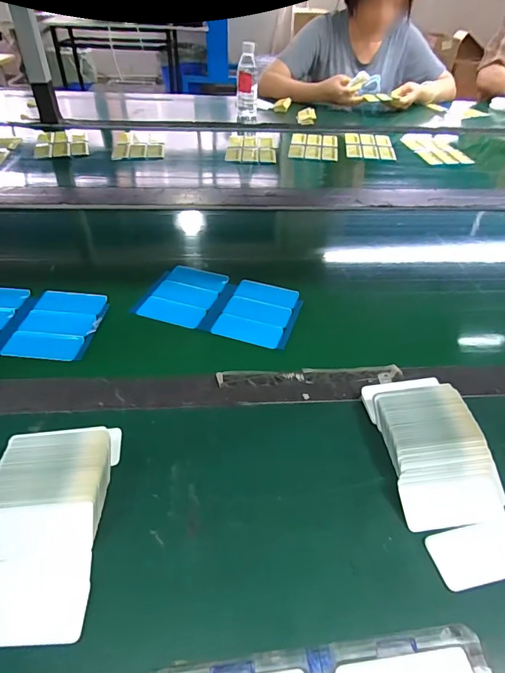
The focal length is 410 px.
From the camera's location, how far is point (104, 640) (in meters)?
0.27

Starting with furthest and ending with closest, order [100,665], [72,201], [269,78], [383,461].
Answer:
[269,78], [72,201], [383,461], [100,665]

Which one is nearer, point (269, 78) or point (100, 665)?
point (100, 665)

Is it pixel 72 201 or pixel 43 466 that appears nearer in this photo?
pixel 43 466

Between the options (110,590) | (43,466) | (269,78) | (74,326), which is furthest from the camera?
(269,78)

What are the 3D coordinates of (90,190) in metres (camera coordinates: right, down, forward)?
(-0.312, -0.283, 0.794)

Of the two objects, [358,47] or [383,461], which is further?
[358,47]

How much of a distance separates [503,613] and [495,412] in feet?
0.59

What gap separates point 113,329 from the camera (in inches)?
19.39

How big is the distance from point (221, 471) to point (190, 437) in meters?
0.05

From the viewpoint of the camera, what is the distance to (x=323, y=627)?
0.28 m

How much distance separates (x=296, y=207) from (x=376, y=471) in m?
0.58

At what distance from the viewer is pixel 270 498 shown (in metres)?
0.34

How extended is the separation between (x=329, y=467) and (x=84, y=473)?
0.20m

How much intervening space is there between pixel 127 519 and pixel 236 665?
126 millimetres

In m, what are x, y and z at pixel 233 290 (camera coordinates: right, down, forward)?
(-0.026, -0.063, 0.560)

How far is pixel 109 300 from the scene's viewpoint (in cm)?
53.5

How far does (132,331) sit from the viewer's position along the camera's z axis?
1.613ft

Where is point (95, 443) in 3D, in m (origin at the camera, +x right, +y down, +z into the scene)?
(-0.131, 0.089, 0.343)

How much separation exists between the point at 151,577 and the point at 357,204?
715 millimetres

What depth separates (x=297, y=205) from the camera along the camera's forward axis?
0.81m

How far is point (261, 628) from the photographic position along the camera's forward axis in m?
0.28

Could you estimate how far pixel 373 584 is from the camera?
0.987 ft
